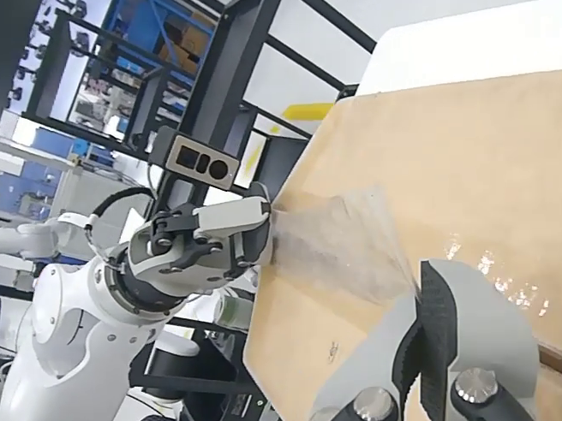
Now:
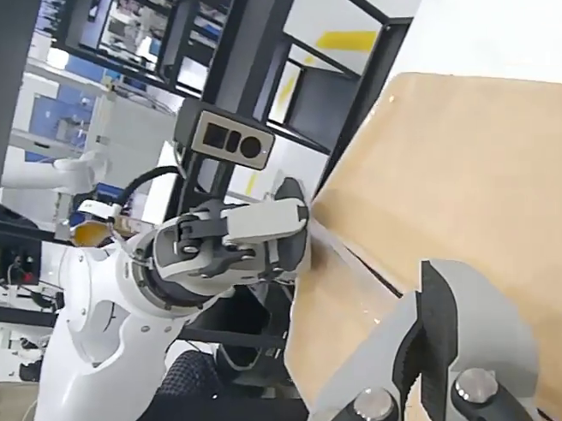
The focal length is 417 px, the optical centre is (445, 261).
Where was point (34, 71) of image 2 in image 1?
[0, 148]
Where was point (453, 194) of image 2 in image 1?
[376, 181]
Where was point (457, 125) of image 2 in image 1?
[379, 131]
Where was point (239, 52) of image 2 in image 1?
[204, 114]
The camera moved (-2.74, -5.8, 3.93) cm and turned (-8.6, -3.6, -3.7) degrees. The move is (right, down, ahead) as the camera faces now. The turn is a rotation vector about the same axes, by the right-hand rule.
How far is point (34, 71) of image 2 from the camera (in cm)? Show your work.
Same point in image 1: (0, 148)
Lens distortion: too large to triangulate
Estimated depth: about 262.9 cm
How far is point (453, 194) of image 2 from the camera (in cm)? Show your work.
Same point in image 1: (376, 181)
Lens distortion: small
With the camera's turn undone = (376, 181) rotated by (8.6, 3.6, 3.7) degrees = (408, 111)
Parallax in y = 111 - 194 = -83 px
Pixels from centre = 111 - 261 = -150 px
Depth = (focal length * move down - pixels from centre * move ahead) / parallax = (417 * (-5.8) - (-150) * 3.93) / (-83) = (-2418.6 - (-589.5)) / (-83) = -1829.1 / (-83) = 22.0 cm
